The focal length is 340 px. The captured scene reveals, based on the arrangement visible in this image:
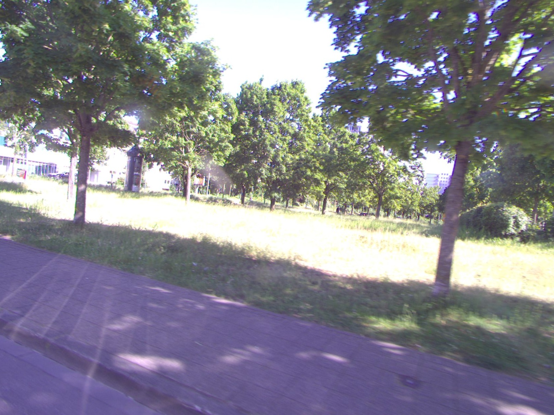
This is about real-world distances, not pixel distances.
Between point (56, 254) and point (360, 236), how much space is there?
1068 centimetres

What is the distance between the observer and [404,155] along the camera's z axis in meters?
7.23

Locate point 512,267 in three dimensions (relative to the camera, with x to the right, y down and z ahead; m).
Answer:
(7.20, 1.76, 10.10)

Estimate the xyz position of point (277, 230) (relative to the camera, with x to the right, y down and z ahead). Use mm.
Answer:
(59, 1001, 15397)

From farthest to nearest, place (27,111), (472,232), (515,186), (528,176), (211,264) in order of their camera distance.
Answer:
(515,186)
(528,176)
(472,232)
(27,111)
(211,264)

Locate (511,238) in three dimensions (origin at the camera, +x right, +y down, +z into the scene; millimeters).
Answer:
(12243, 1575, 17298)

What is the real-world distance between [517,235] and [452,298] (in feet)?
51.4

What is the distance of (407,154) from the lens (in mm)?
7194

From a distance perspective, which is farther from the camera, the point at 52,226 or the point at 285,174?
the point at 285,174

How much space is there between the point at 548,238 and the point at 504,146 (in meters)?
17.2

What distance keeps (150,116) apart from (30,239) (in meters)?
4.83

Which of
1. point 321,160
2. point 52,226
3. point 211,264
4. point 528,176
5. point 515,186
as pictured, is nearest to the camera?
point 211,264

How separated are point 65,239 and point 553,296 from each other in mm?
10652

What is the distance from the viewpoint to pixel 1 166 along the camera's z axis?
66.0 meters

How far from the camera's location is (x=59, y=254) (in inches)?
243

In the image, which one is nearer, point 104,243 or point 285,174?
point 104,243

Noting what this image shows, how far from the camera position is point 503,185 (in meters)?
26.3

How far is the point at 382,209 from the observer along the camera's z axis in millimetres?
33699

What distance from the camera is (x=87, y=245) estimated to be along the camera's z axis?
6.73 meters

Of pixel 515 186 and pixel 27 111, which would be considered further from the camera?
pixel 515 186

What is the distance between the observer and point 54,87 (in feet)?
30.6

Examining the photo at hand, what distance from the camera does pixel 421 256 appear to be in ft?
39.1

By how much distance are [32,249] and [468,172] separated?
7599 mm
